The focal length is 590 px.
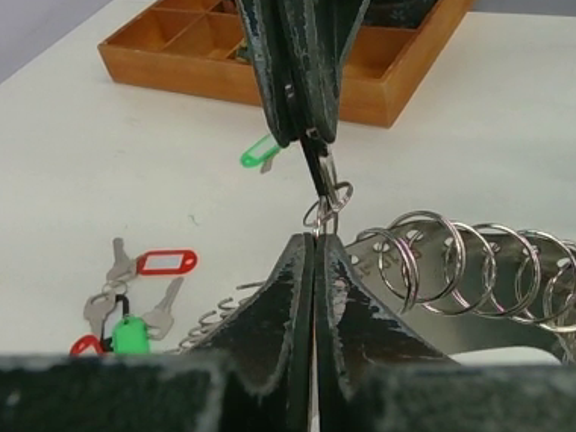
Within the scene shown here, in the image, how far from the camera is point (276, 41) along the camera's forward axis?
15.4 cm

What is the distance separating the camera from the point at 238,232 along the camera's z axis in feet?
1.540

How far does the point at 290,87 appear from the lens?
0.157m

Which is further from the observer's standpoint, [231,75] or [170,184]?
[231,75]

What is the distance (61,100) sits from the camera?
0.684 metres

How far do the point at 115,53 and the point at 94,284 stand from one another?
0.294m

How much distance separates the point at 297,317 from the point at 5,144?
2.065ft

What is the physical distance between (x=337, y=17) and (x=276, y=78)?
0.131 ft

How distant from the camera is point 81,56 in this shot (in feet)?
2.474

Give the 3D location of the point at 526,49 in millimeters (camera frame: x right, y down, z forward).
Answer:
(237, -165, 563)

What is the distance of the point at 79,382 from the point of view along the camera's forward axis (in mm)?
35

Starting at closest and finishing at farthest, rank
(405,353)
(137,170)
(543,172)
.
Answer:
1. (405,353)
2. (543,172)
3. (137,170)

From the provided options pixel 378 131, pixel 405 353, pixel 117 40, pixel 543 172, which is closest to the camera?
pixel 405 353

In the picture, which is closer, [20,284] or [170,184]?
[20,284]

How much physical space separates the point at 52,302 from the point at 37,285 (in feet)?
0.086

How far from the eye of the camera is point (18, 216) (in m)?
0.546

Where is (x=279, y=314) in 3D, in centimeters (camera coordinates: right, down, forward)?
(-0.1, 1.5, 9.5)

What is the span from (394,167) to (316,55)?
341mm

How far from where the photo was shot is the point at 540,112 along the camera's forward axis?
0.493m

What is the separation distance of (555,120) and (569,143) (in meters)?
0.030

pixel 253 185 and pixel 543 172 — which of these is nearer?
pixel 543 172

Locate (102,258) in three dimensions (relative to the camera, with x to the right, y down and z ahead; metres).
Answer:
(-0.147, 0.033, 0.482)

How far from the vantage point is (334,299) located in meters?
0.101
